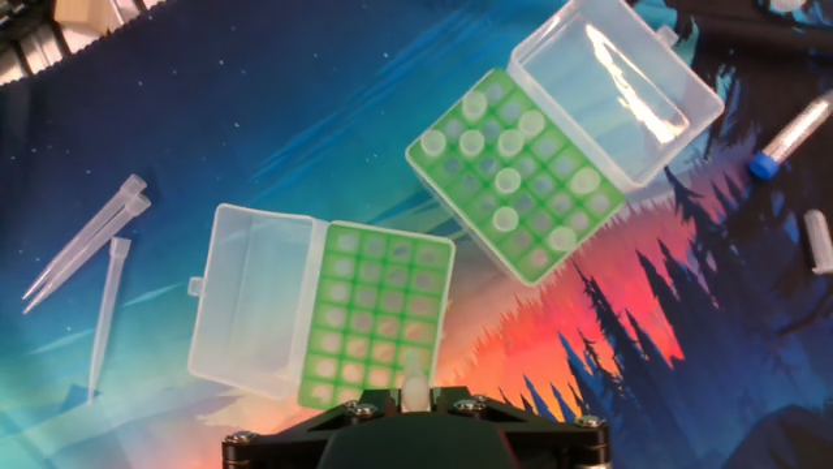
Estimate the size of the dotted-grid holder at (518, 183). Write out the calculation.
True size: about 12.1 cm
Opposite edges: (449, 110), (579, 245)
Apparent size = sqrt((579 - 449)^2 + (245 - 110)^2) = 187 px
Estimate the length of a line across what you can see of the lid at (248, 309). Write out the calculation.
True size: about 15.6 cm
Opposite edges: (235, 386), (266, 212)
Apparent size = sqrt((266 - 235)^2 + (386 - 212)^2) = 177 px
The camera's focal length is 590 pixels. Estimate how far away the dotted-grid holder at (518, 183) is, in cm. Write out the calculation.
Depth = focal length * true size / apparent size = 590 * 12.1 / 187 = 38.2 cm
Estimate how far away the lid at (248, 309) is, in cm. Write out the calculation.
Depth = focal length * true size / apparent size = 590 * 15.6 / 177 = 52.0 cm
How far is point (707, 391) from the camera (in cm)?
50.9
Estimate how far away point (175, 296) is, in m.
0.527
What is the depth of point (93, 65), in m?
0.535
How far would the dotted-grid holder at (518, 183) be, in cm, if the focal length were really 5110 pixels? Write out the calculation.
Depth = focal length * true size / apparent size = 5110 * 12.1 / 187 = 330.6 cm
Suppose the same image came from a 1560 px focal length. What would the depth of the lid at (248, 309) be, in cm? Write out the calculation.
Depth = focal length * true size / apparent size = 1560 * 15.6 / 177 = 137.5 cm
